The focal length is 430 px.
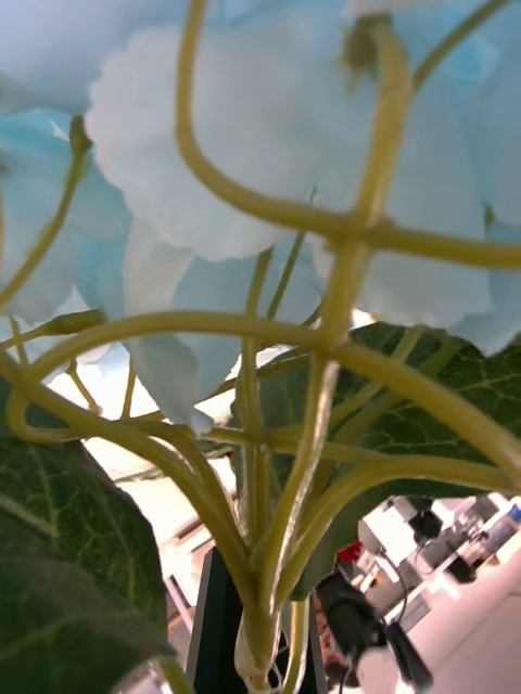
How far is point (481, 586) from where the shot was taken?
17.452 feet

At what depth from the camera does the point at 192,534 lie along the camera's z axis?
2.691 feet

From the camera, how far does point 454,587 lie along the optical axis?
532.3cm

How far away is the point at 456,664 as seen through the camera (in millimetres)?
4892

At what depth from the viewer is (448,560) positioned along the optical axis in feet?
17.632

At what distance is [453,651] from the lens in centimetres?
507.3

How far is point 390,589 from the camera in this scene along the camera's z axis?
17.165 ft

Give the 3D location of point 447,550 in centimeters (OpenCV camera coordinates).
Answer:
(243.5, 261.8, 542.4)

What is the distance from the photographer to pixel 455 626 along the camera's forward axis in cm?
516.9

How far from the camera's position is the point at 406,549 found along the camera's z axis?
2.948 metres
